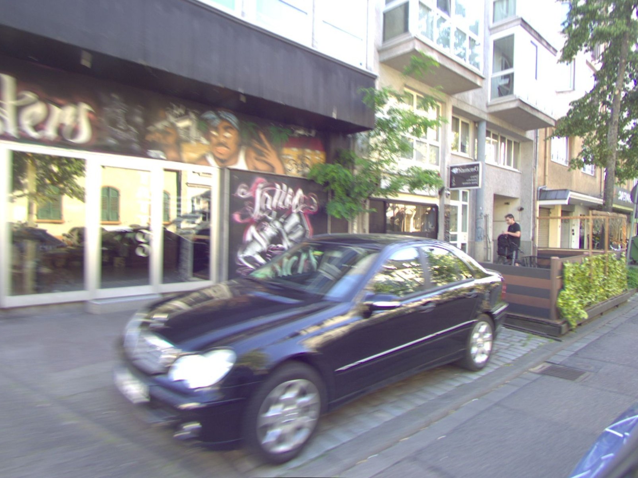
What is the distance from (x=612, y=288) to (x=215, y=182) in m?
8.12

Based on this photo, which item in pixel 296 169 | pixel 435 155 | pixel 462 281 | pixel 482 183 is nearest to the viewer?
pixel 462 281

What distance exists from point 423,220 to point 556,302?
7.82 meters

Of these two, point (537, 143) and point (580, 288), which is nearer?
point (580, 288)

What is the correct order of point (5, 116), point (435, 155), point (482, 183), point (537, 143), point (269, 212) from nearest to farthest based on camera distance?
point (5, 116) < point (269, 212) < point (435, 155) < point (482, 183) < point (537, 143)

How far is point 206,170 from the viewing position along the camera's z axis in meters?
7.26

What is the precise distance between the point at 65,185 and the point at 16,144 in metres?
6.29

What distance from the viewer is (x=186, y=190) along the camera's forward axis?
13315mm

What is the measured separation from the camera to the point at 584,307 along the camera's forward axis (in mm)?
6929

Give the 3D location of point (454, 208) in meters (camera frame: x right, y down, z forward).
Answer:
(5.29, -1.16, 15.79)

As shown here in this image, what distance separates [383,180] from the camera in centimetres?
1074

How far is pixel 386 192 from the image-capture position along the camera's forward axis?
9.17 metres

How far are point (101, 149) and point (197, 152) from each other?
1630 millimetres

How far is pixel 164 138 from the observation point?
6.68 metres

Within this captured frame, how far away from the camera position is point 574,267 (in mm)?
6453

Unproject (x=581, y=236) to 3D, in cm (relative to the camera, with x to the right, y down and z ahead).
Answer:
(1474, -17, 2300)

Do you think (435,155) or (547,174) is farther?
(547,174)

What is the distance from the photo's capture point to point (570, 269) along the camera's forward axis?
6278 millimetres

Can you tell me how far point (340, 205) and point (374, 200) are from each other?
2.37 metres

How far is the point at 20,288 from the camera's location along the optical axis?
624 cm

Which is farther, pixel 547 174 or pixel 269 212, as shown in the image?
pixel 547 174

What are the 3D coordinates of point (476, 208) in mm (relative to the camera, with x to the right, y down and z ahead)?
(5999, -1139, 15446)

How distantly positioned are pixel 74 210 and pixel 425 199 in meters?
10.4
